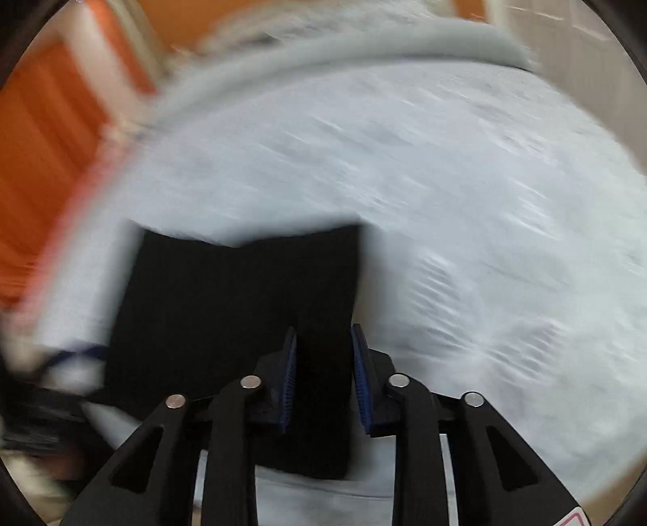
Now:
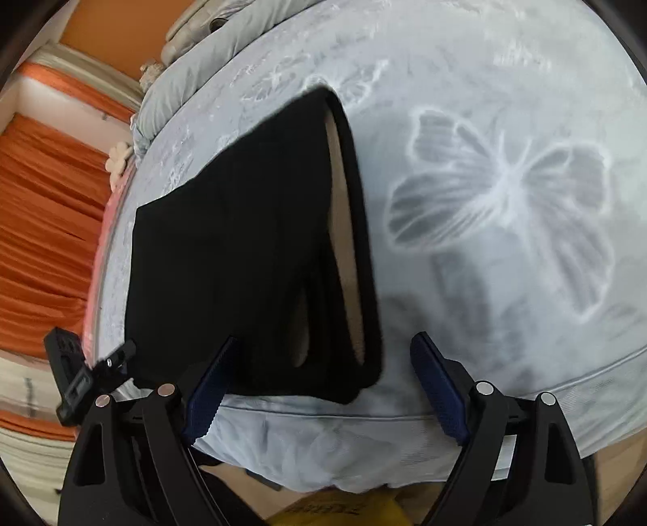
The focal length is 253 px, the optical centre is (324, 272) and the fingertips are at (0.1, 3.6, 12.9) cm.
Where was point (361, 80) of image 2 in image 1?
[381, 191]
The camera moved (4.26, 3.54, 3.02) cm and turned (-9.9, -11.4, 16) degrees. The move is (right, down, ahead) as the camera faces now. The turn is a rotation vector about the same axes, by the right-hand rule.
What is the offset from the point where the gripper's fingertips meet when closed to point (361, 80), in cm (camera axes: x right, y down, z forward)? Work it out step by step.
In image 1: (381, 191)
Lens distortion: too large to triangulate
Depth ≈ 18.3 cm
Right of the camera ≈ 3.4 cm
Down from the camera ≈ -18.0 cm
From the fingertips = (right, down, depth) − fingertips = (3.4, -18.0, 18.3) − (0.1, 3.6, 12.9) = (3.3, -21.6, 5.4) cm
Is that point where the fingertips would close? no
